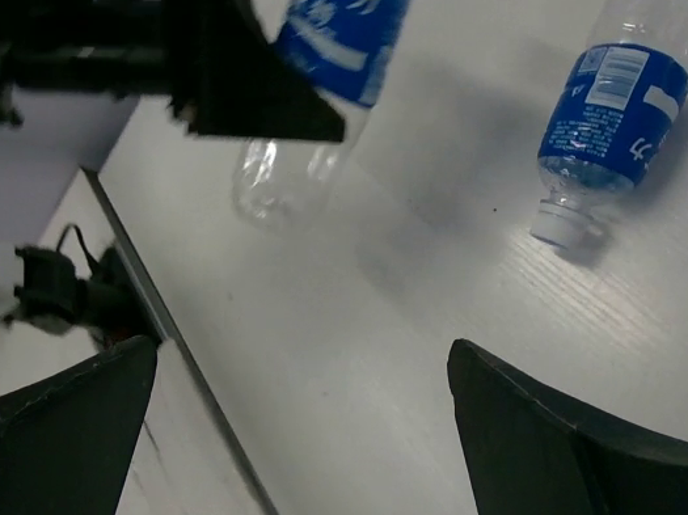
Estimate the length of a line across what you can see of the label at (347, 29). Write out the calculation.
True span ≈ 6.2 cm
Edges: (288, 8), (393, 46)
Apparent span = √((393 − 288)² + (46 − 8)²) = 112 px
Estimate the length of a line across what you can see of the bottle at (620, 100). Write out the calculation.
True span ≈ 6.2 cm
Edges: (571, 76), (670, 125)
Apparent span = √((670 − 571)² + (125 − 76)²) = 110 px
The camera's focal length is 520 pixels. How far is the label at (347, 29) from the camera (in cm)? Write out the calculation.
Distance from the camera = focal length × true span / apparent span = 520 × 6.2 / 112 = 28.8 cm
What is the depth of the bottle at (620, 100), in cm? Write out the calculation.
Distance from the camera = focal length × true span / apparent span = 520 × 6.2 / 110 = 29.3 cm
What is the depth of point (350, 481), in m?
0.418
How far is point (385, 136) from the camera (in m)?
0.462
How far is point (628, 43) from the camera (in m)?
0.287
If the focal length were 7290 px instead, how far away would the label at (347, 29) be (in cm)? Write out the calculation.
Distance from the camera = focal length × true span / apparent span = 7290 × 6.2 / 112 = 403.6 cm
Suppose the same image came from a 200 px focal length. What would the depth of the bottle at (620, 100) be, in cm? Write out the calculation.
Distance from the camera = focal length × true span / apparent span = 200 × 6.2 / 110 = 11.3 cm
